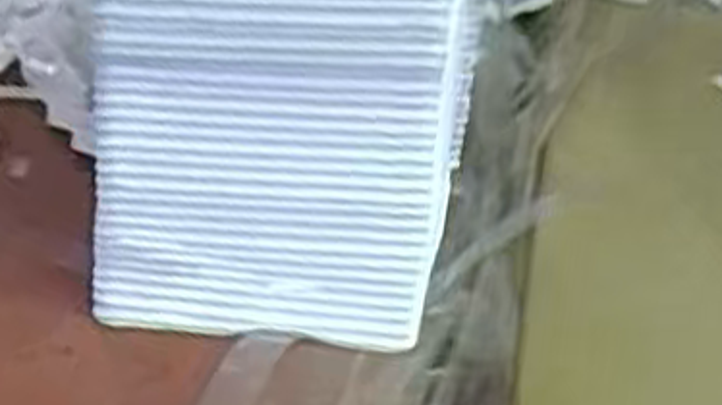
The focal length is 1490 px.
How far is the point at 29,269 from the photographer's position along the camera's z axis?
598 mm

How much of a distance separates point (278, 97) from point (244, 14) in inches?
1.43

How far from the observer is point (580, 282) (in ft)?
1.711

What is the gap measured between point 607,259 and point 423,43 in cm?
10.0

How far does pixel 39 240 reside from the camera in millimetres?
620

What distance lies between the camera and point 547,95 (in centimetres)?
68.7

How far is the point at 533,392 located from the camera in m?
0.467

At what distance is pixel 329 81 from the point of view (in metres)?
0.532

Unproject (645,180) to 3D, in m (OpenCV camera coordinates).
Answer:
(0.105, -0.008, 0.556)

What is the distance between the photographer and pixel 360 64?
1.713ft

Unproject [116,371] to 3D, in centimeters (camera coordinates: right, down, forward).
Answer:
(-9.1, 6.3, 54.8)

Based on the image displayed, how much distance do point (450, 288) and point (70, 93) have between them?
9.79 inches

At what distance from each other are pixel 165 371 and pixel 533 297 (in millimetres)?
138

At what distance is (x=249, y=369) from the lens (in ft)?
1.805

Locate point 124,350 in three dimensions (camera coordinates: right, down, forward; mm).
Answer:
(-90, 56, 564)

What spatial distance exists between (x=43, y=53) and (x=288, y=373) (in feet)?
0.971

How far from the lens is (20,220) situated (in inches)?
25.35

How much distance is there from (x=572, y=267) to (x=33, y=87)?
333mm
